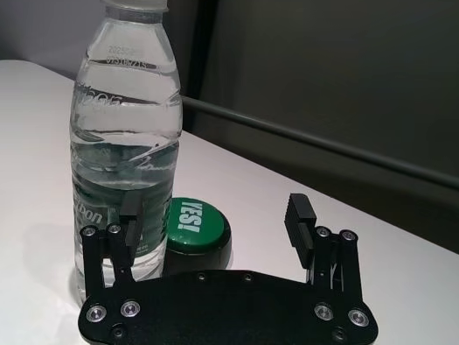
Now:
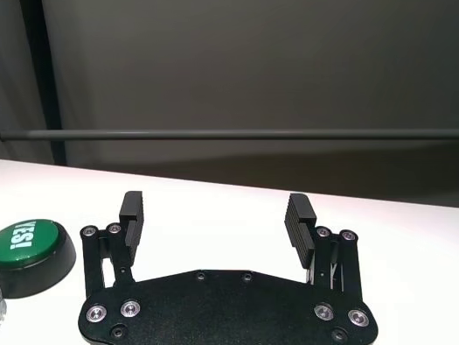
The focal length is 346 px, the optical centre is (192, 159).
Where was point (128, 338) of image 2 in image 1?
on the gripper
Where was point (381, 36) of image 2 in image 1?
out of view
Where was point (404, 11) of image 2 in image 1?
out of view
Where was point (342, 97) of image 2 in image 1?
out of view
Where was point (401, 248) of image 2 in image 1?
out of view
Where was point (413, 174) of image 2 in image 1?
out of view
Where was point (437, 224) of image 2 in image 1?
out of view
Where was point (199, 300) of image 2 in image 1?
on the gripper
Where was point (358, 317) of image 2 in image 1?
on the gripper
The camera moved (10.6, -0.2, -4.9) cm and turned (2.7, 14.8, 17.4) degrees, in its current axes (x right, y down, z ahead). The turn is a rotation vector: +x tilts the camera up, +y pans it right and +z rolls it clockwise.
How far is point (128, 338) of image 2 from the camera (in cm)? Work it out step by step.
Match in image 1: it moves with the camera, so can't triangulate
Estimated depth ≈ 9.5 cm
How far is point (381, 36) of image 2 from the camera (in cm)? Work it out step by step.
Match in image 1: out of view, so can't triangulate
Estimated depth ≈ 72.1 cm
